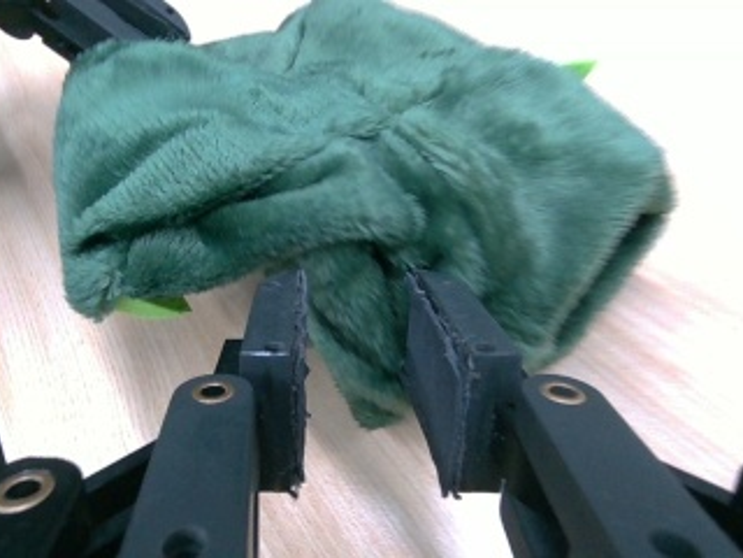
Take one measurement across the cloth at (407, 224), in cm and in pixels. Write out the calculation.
True span ≈ 16.0 cm
Edge pixels: (66, 88), (603, 302)
Span in the image = √((603 − 66)² + (302 − 88)²) = 578 px
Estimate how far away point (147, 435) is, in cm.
15.8
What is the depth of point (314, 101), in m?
0.140
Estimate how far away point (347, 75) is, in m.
0.151
